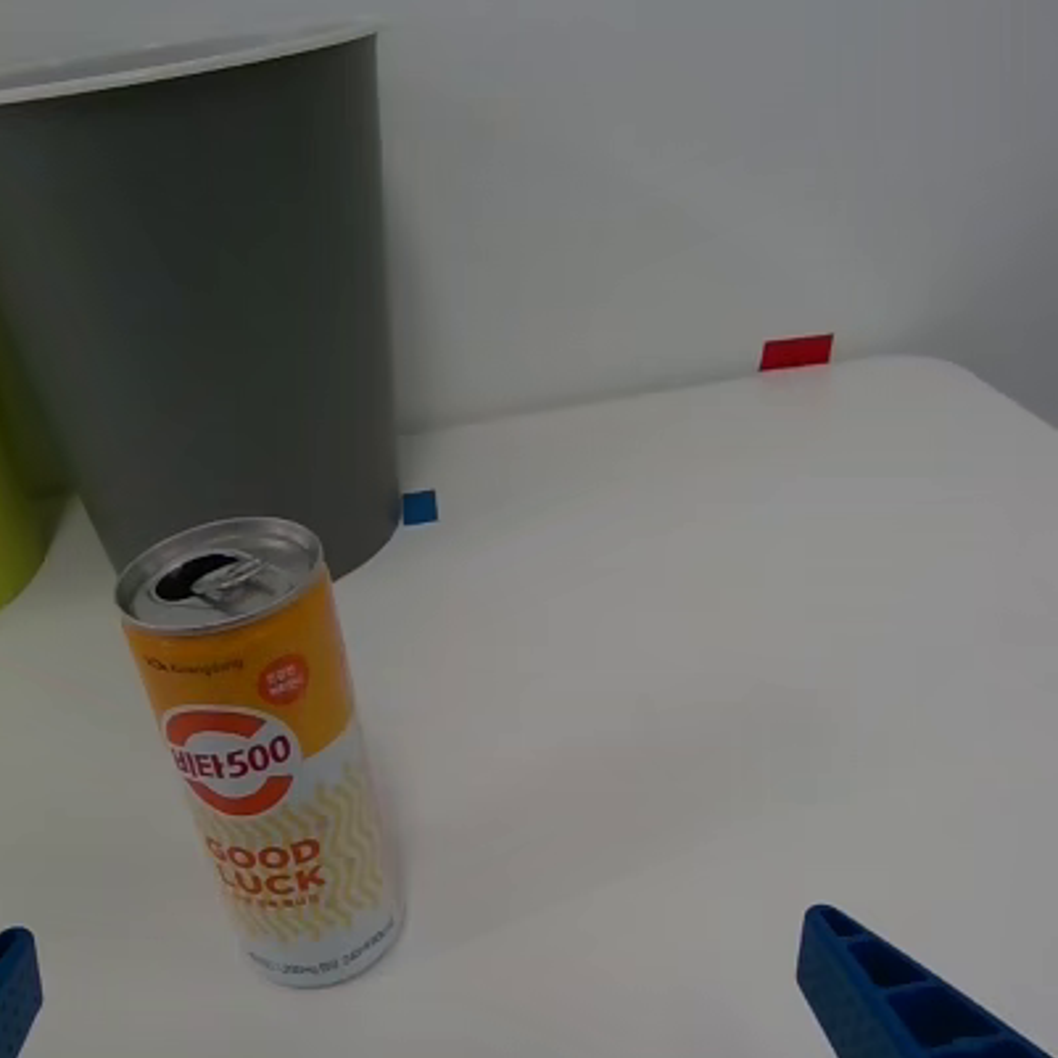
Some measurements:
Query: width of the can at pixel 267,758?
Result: 1.9 inches
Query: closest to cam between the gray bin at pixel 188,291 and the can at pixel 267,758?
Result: The can
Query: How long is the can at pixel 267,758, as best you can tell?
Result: 5.5 inches
